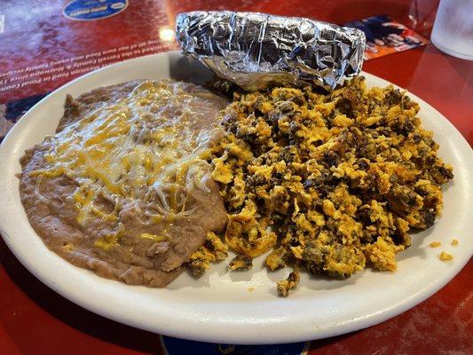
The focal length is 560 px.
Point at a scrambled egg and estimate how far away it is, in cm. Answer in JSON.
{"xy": [327, 177], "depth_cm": 36.4}
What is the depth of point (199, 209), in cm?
37.1
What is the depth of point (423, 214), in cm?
36.1
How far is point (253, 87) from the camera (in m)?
0.445
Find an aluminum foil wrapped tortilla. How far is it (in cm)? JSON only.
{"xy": [270, 47], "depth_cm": 42.4}
